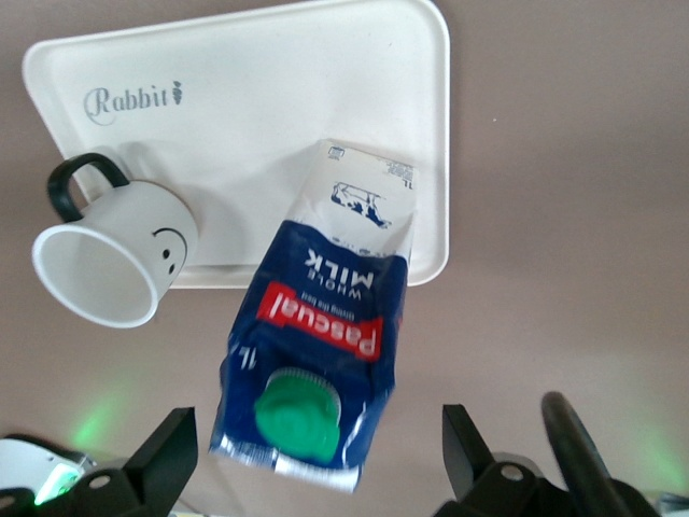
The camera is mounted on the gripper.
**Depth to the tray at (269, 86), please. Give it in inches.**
11.5

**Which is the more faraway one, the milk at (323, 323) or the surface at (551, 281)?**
surface at (551, 281)

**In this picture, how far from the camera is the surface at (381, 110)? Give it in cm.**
29.0

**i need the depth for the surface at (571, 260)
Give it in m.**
0.338

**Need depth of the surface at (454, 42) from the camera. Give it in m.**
0.261

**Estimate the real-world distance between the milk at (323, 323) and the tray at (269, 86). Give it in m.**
0.190

